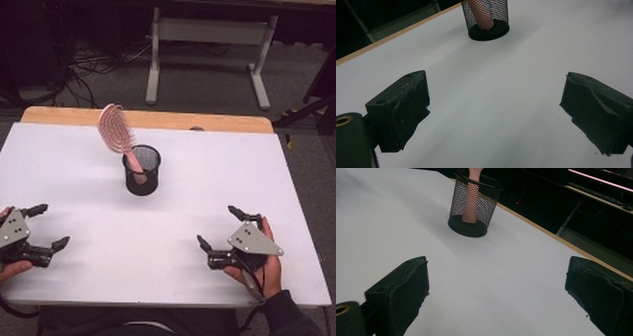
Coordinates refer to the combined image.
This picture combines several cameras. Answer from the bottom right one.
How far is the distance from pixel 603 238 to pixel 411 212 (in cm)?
173.3

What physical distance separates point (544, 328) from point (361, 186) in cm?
42.5

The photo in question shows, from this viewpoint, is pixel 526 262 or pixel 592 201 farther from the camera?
pixel 592 201

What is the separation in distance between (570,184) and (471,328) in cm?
149.8

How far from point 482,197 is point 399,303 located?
22.1 centimetres

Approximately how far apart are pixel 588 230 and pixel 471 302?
1.72 meters

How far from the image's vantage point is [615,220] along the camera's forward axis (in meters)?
1.37

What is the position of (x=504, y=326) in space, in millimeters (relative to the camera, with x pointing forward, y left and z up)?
(161, -22, -79)

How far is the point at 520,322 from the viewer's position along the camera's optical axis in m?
0.17

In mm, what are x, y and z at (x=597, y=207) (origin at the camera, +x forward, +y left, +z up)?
(889, -671, 266)

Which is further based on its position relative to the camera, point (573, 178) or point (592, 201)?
point (573, 178)

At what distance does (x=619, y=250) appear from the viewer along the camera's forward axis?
4.518ft

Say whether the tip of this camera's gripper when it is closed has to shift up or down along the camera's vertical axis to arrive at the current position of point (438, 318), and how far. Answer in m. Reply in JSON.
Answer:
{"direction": "down", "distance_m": 0.057}

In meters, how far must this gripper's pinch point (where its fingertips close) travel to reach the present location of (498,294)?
0.10

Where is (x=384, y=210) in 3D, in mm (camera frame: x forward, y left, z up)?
(275, 181, 77)

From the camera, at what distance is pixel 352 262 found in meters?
0.17

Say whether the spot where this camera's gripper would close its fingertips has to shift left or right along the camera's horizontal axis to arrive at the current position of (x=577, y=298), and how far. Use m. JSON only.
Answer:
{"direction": "right", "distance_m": 0.040}

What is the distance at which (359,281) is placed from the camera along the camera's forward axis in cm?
15.5

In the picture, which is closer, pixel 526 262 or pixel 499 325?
pixel 499 325

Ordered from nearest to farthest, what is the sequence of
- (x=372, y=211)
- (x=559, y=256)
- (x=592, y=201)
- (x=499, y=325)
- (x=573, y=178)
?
1. (x=499, y=325)
2. (x=372, y=211)
3. (x=559, y=256)
4. (x=592, y=201)
5. (x=573, y=178)

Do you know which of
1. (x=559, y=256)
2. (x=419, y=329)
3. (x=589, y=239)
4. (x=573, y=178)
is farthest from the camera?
(x=589, y=239)

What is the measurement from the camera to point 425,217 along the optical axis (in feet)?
0.98

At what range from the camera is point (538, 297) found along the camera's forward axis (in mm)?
212

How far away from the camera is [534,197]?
176.3 centimetres

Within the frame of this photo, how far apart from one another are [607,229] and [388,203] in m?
1.77

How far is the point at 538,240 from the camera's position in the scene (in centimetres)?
36.9

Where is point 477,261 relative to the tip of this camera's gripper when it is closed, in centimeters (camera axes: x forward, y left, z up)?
(12.3, 1.9, -0.6)
